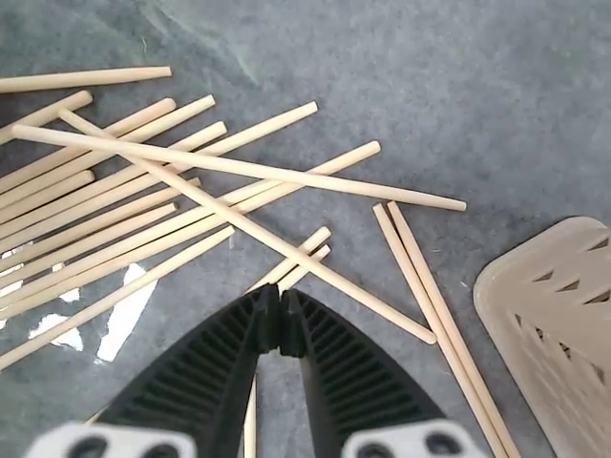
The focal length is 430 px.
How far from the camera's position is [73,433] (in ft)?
0.23

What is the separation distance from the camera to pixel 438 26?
200mm

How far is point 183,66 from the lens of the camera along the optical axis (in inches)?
7.72

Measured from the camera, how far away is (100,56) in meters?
0.19

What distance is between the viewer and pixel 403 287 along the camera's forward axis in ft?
0.70

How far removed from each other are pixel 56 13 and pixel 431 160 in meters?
0.18

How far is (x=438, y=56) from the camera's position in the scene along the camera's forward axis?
0.660 feet

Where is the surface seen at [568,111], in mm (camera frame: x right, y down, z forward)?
(127, -54, 207)

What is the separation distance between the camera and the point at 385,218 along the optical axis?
0.21 metres

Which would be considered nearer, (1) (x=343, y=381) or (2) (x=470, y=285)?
(1) (x=343, y=381)

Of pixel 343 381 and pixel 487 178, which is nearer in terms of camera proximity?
pixel 343 381

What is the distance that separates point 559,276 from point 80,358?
0.22m

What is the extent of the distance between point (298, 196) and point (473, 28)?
11.1 centimetres

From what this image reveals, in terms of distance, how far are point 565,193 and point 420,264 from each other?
3.10 inches

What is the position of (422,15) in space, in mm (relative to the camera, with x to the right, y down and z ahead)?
(55, -95, 199)

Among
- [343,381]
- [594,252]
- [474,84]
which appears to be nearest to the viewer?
[343,381]

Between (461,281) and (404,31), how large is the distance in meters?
0.12

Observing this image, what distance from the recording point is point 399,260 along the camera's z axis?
20.8cm

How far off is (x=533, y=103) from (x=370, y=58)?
0.08m

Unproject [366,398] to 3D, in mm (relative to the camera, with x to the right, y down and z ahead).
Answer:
(13, 35, 87)

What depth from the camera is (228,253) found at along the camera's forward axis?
20.6 cm

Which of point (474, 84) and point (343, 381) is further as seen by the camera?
point (474, 84)

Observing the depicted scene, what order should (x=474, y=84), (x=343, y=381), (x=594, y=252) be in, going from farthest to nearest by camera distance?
(x=474, y=84) → (x=594, y=252) → (x=343, y=381)
